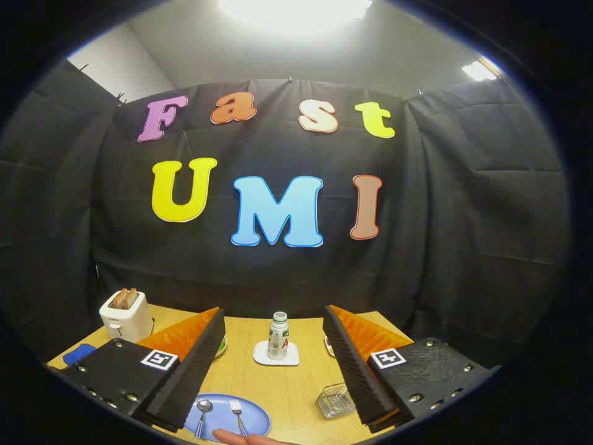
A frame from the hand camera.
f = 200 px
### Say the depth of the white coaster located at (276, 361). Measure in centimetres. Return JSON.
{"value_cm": 46.7}

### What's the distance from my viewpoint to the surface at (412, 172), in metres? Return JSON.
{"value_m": 0.786}

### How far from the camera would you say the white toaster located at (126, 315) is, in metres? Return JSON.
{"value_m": 0.362}

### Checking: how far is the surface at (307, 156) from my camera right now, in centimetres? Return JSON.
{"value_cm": 77.6}

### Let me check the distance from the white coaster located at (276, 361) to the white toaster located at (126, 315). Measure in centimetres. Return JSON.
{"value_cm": 47.3}

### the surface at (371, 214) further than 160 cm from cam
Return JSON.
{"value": false}

